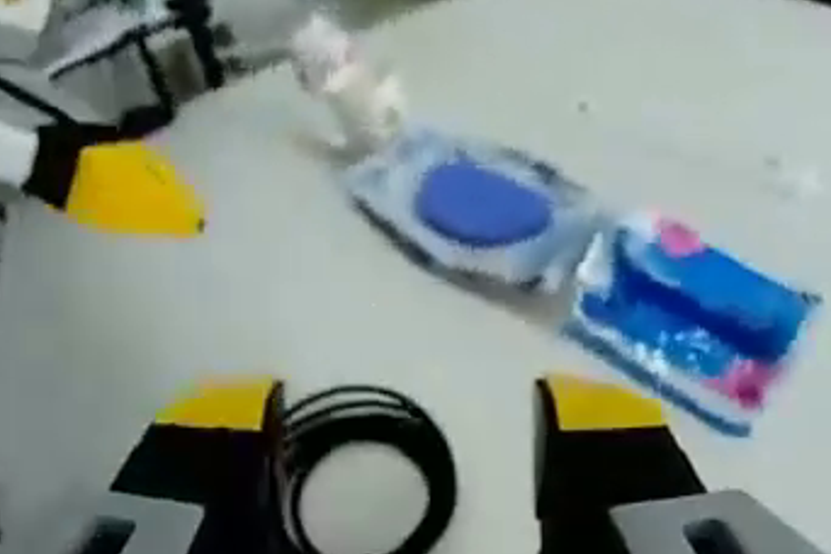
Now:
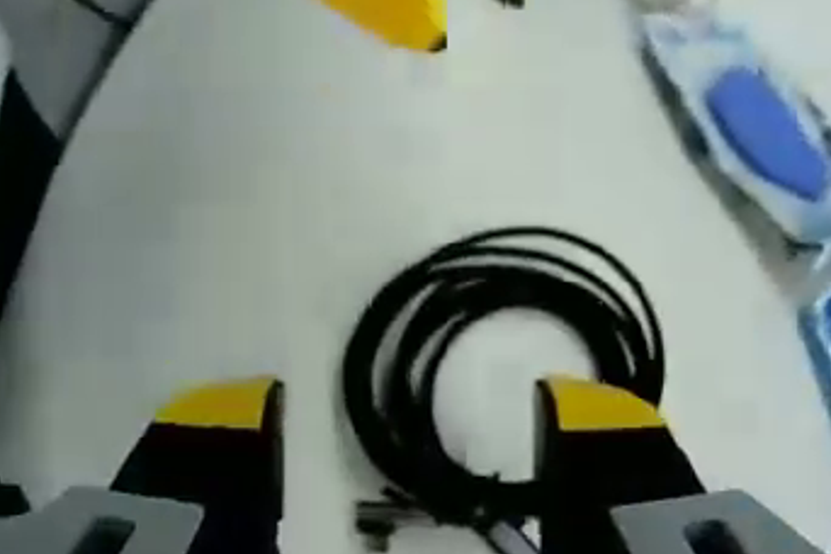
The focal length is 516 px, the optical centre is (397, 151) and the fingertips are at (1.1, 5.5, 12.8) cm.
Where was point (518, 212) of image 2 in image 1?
[307, 381]
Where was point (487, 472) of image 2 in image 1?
out of view
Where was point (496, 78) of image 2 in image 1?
[247, 286]
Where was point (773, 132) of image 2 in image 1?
[486, 200]
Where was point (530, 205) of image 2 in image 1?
[313, 372]
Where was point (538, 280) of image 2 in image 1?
[340, 422]
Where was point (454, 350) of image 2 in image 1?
[306, 492]
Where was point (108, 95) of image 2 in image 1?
out of view
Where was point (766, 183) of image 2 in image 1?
[491, 249]
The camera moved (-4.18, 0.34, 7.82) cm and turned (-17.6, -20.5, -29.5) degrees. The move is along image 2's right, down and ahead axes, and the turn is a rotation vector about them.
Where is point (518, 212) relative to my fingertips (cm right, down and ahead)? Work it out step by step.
In image 1: (307, 381)
Lens distortion: too large to triangulate
Depth by eye ≈ 22.0 cm
Right of the camera ≈ 5.3 cm
Down from the camera ≈ 2.7 cm
Offset = (right, down, depth) − fingertips = (5.3, 2.7, 22.0) − (1.1, 5.5, 12.8) = (4.2, -2.8, 9.2) cm
Between the fingers? no
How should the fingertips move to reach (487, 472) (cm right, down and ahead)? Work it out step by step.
In image 1: out of view, so can't triangulate
Depth by eye ≈ 14.1 cm
Right of the camera ≈ 2.9 cm
Down from the camera ≈ 10.4 cm
Offset = (right, down, depth) − fingertips = (2.9, 10.4, 14.1) − (1.1, 5.5, 12.8) = (1.8, 4.9, 1.3) cm
Between the fingers? no
